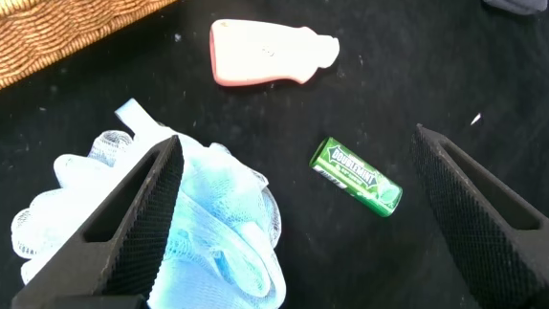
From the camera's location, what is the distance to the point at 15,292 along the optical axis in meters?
0.191

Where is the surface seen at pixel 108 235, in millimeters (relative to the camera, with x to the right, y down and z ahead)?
(-43, 21, 79)

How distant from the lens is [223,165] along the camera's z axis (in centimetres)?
15.1

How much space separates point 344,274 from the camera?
252mm

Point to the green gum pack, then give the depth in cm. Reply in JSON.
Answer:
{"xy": [357, 177], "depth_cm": 26.0}

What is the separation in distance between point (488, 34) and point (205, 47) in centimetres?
34.2

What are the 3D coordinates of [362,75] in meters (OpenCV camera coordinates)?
(0.086, -0.079, 0.305)

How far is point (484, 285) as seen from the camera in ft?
0.269

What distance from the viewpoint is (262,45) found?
25.0cm

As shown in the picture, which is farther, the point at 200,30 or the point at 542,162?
the point at 542,162

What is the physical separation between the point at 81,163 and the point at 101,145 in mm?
20

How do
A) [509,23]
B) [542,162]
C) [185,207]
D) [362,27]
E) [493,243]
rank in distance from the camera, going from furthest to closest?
[509,23] → [542,162] → [362,27] → [185,207] → [493,243]

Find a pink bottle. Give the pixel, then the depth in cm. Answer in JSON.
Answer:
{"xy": [258, 53], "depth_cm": 24.9}

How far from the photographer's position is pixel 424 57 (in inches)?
13.17

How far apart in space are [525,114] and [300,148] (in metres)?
0.289

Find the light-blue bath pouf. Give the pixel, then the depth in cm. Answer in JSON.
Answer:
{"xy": [210, 230], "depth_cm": 13.4}

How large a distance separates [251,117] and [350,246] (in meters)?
0.137

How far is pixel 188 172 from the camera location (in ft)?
0.473

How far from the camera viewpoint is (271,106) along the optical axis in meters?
0.269

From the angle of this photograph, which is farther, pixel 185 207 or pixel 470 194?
pixel 185 207
